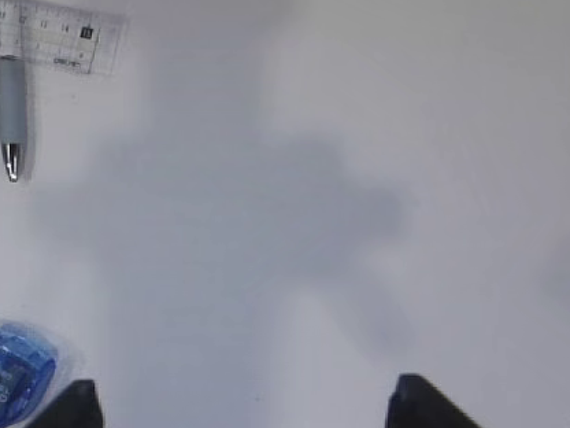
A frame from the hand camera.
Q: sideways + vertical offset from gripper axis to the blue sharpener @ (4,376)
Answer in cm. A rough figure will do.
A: It's 10 cm left and 9 cm down.
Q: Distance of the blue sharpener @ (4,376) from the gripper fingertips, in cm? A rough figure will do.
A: Close to 19 cm.
